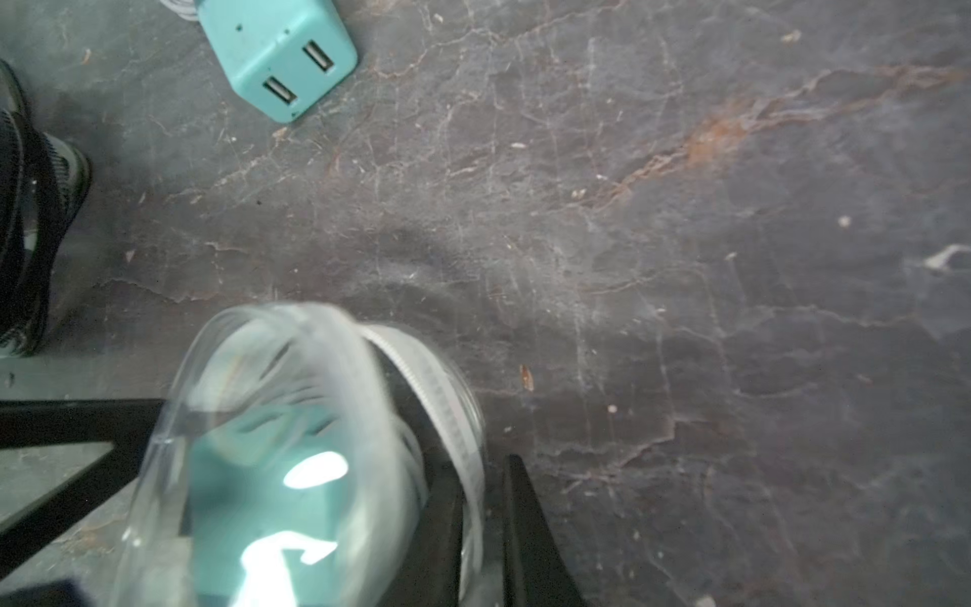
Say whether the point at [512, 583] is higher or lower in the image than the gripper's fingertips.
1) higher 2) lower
2
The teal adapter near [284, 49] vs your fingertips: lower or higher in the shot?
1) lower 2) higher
2
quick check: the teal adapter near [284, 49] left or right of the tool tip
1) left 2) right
1
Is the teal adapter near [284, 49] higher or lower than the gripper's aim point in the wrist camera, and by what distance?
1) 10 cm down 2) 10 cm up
2
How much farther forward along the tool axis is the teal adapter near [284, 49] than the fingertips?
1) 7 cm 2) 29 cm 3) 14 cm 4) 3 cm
1
